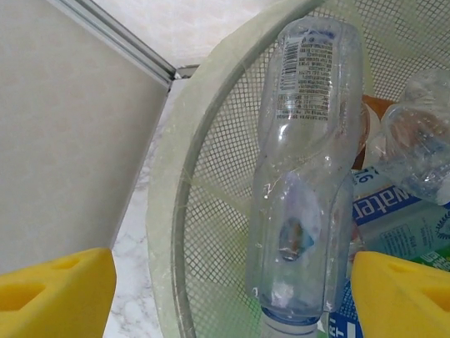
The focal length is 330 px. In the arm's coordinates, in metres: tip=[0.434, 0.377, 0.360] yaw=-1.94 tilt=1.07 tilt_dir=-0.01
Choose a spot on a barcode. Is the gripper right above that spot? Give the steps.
Barcode: pixel (287, 81)
Going straight down, the gripper lands at: (341, 296)
Error right in the image ≈ 0.004 m
Error up in the image ≈ 0.099 m
Image right, in the arm's axes = (cos(yaw), sin(yaw)) = (cos(-1.94), sin(-1.94)) = (-0.361, -0.933)
Image up, in the arm's axes = (-sin(yaw), cos(yaw)) = (0.933, -0.361)
Move = error right × image right + error up × image up = 0.004 × (-0.361, -0.933) + 0.099 × (0.933, -0.361) = (0.091, -0.039) m
New position = tip + move = (0.434, 0.377) + (0.091, -0.039) = (0.525, 0.338) m
Length of the move = √(0.091² + (-0.039)²) = 0.099 m
Lined up (within 0.02 m)? 0.099 ≥ 0.02, so no
